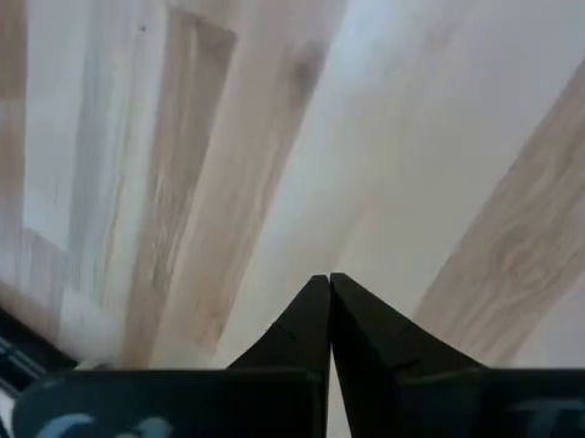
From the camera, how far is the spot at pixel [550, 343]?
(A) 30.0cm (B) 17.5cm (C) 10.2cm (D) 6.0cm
B
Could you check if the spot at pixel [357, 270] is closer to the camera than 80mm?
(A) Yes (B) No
B
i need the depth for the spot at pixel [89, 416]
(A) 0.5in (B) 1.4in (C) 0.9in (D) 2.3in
B
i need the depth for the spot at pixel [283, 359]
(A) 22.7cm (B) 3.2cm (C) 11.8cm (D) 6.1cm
D
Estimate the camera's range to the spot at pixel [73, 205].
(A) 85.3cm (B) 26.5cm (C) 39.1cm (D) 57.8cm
B
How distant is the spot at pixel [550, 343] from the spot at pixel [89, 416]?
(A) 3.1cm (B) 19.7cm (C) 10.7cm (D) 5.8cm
B
